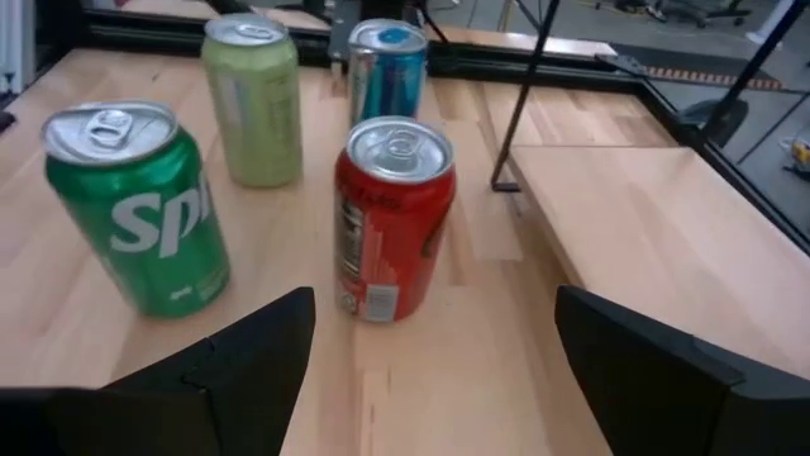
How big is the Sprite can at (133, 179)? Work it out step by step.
True size ~ 12.7 cm
Edges: (84, 104), (212, 300)
Size in pixels = sqrt((212 - 84)**2 + (300 - 104)**2) = 234 px
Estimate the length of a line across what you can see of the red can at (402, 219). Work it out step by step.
True size ~ 5.7 cm
Edges: (336, 219), (444, 219)
Size in pixels = 444 - 336 = 108 px
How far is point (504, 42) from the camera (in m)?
0.647
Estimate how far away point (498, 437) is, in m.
0.233
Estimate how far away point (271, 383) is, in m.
0.079
